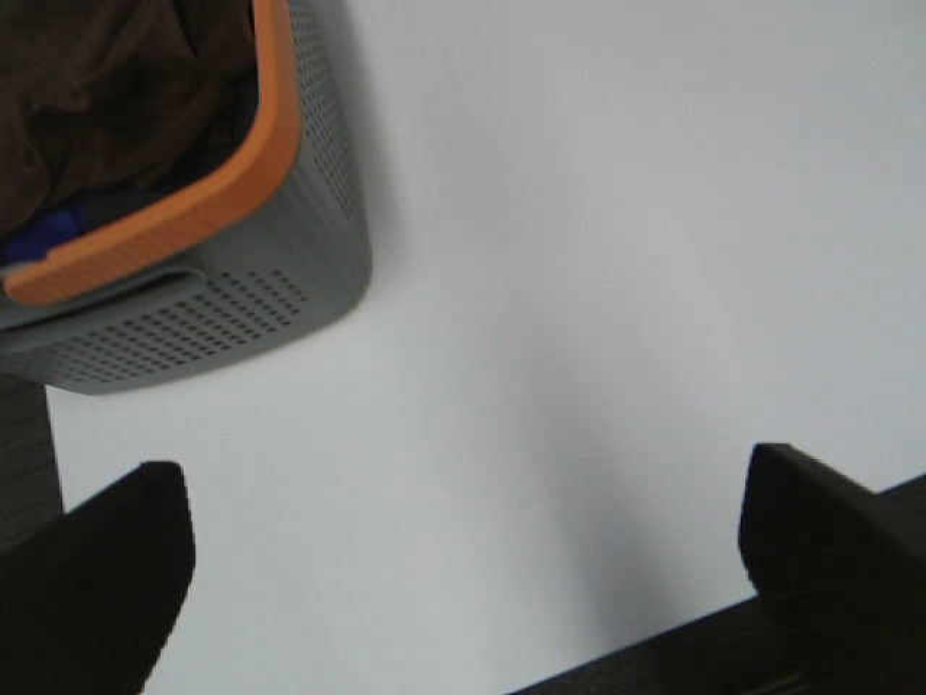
**Question:** Compute the displacement from the fingertips to the towel @ (100, 87) in the end-effector frame. In inches, please. Round it.
**Answer:** Left: 8 inches, up: 2 inches and forward: 13 inches

**Question:** Along the tool's pointing axis, how far past the tip is the grey basket @ (216, 319)? In inches, please. Round it.
**Answer:** 11 inches

